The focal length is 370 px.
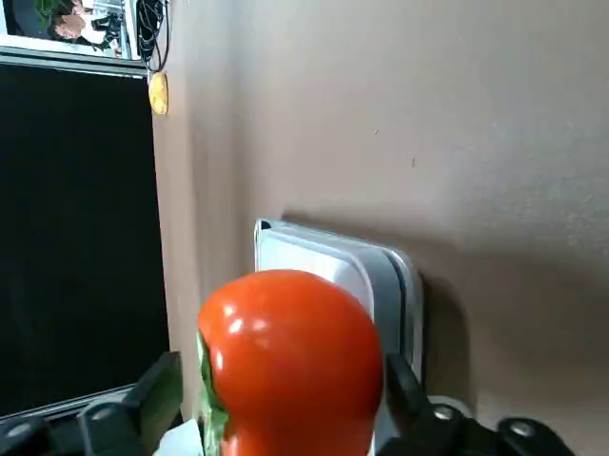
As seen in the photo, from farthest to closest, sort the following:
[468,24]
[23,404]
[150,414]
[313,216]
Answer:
[23,404], [313,216], [468,24], [150,414]

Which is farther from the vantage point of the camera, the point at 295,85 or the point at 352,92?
the point at 295,85

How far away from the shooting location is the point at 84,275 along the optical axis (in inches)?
39.45

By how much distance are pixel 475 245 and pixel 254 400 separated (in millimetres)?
102

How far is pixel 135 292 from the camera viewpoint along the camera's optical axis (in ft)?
3.477

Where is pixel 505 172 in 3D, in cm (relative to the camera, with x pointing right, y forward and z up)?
(7.2, 13.3, 2.1)

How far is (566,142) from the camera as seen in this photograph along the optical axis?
0.114 meters

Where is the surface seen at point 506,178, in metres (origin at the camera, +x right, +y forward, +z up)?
(0.073, 0.132, 0.019)

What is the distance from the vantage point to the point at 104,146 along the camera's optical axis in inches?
39.57

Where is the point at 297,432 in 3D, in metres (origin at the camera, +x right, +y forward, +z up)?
(-0.002, 0.109, -0.061)

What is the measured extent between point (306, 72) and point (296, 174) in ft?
0.242

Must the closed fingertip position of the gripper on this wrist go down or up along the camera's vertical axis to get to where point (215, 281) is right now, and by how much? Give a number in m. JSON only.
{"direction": "down", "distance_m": 0.027}

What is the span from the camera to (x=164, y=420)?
0.123m

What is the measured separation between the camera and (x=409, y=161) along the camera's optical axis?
176 millimetres

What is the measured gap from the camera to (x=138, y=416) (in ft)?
0.344

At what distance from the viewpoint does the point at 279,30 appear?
11.46 inches

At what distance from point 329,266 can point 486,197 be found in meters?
0.074

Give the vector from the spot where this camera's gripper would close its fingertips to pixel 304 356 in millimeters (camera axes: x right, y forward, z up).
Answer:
(8, -45, 16)

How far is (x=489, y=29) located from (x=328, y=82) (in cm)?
11.4

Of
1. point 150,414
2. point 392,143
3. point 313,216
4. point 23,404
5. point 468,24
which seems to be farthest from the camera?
point 23,404

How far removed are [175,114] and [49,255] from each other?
0.546 meters

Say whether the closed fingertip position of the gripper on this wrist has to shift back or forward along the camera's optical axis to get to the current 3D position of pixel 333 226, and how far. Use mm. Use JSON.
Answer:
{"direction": "forward", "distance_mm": 88}

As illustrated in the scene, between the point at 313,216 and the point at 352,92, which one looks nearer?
the point at 352,92

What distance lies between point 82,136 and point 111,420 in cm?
108.7

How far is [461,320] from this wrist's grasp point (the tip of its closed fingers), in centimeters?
7.6

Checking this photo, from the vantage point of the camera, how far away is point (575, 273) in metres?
0.115

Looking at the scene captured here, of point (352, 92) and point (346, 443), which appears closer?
point (346, 443)
